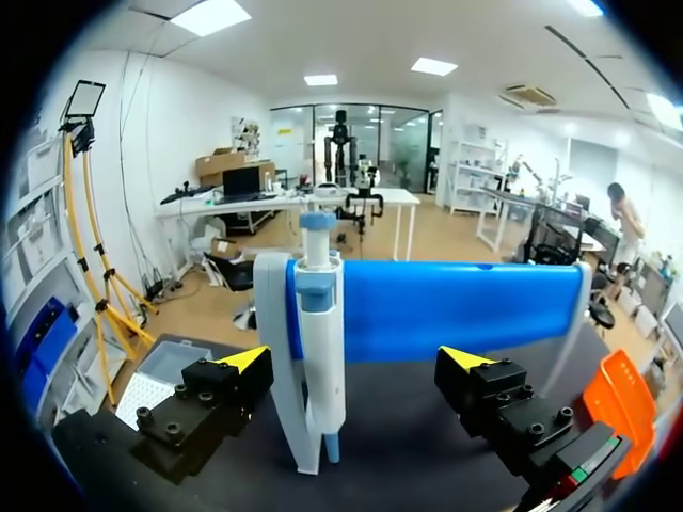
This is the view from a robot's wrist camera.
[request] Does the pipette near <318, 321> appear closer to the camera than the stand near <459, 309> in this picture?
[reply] yes
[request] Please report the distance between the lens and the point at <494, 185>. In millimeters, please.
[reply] 3777 millimeters
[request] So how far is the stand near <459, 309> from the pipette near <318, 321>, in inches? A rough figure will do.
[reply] 4 inches
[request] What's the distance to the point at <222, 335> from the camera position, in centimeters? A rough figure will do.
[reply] 137 centimeters
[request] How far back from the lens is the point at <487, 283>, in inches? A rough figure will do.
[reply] 5 inches
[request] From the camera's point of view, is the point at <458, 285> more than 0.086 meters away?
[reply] yes
